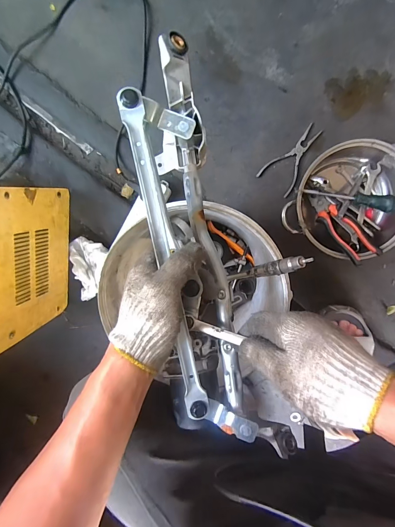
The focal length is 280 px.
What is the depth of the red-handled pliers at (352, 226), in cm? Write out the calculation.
Edge pixels: (319, 192), (359, 264)
Actual span across the view ~ 16.1 cm
Apparent span = sqrt((359 - 319)**2 + (264 - 192)**2) = 82 px
Depth = focal length * actual span / apparent span = 280 * 16.1 / 82 = 55.0 cm
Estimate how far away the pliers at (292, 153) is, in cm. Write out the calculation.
Edge pixels: (256, 177), (322, 130)
Actual span across the view ~ 16.8 cm
Apparent span = sqrt((322 - 256)**2 + (177 - 130)**2) = 81 px
Depth = focal length * actual span / apparent span = 280 * 16.8 / 81 = 58.1 cm
